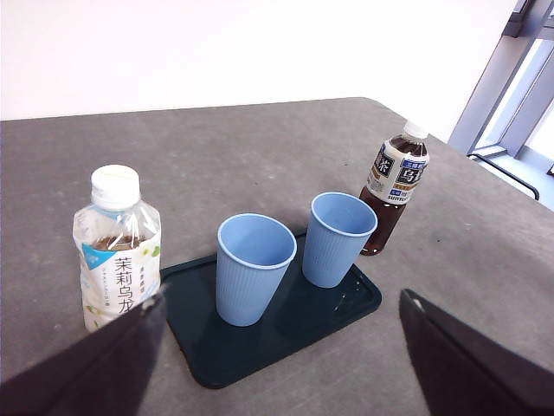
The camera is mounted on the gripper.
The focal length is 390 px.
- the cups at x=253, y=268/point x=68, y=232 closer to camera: The cups at x=253, y=268.
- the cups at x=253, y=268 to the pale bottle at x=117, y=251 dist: 13.7 cm.
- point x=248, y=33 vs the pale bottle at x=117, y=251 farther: Point x=248, y=33.
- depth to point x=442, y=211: 76.4 cm.
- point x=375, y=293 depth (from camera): 53.2 cm.
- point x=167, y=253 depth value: 51.0 cm.
